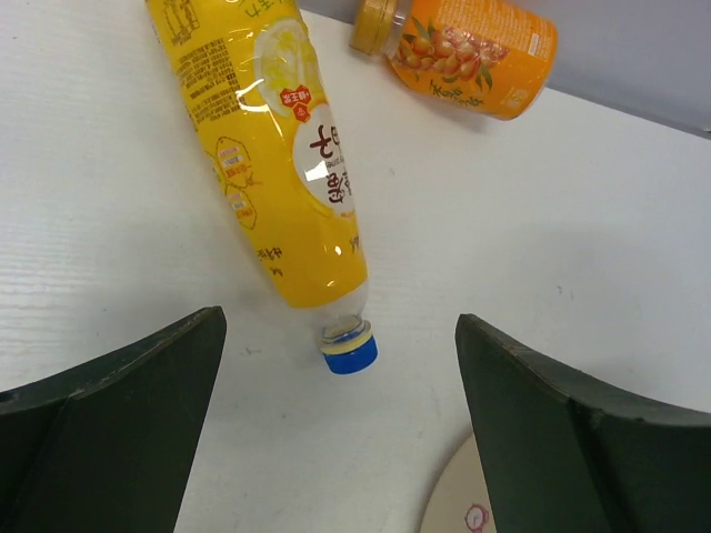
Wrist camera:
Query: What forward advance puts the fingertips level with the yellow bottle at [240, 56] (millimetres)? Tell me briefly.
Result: Approximately 99 millimetres.
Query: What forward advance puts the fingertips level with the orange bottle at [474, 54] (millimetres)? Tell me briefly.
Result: Approximately 170 millimetres.
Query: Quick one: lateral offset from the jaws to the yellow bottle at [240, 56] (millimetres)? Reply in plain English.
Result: Roughly 43 millimetres to the left for the yellow bottle at [240, 56].
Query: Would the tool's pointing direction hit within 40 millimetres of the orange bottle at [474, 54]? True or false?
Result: false
